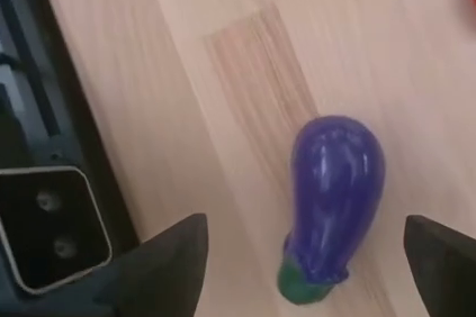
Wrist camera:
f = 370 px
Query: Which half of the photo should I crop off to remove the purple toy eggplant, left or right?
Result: right
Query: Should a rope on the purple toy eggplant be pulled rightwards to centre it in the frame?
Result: no
